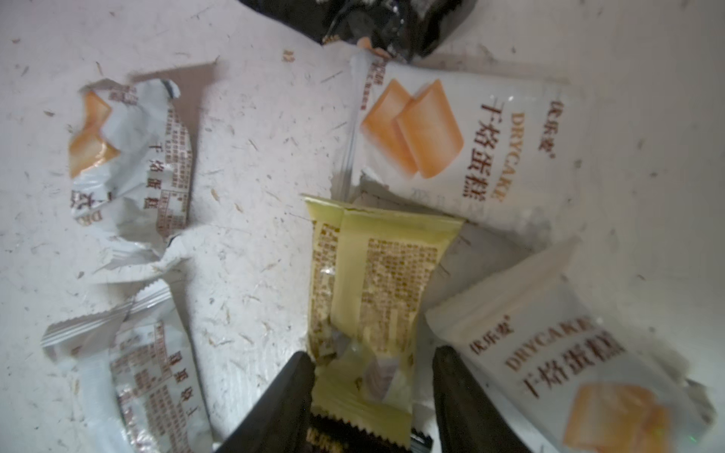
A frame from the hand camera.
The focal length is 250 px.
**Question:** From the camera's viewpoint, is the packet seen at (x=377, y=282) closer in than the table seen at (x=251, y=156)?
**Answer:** Yep.

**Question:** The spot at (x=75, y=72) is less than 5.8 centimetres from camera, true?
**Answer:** Nope.

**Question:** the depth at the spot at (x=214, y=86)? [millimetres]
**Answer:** 120

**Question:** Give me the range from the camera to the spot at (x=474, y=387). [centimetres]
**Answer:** 7.4

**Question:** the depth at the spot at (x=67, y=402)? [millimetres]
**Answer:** 139

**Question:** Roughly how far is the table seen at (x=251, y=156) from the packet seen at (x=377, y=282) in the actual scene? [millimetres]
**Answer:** 81

